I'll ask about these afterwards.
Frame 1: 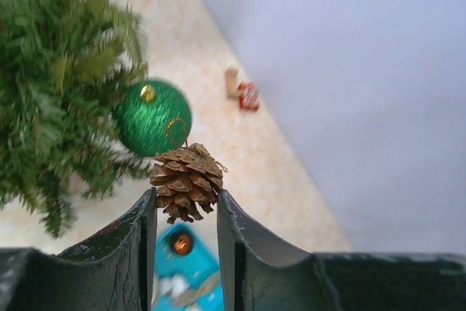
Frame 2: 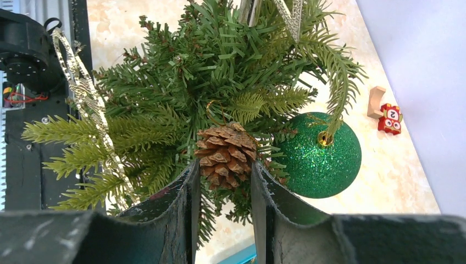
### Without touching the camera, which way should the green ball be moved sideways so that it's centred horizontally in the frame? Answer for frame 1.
right

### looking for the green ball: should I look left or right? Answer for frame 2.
right

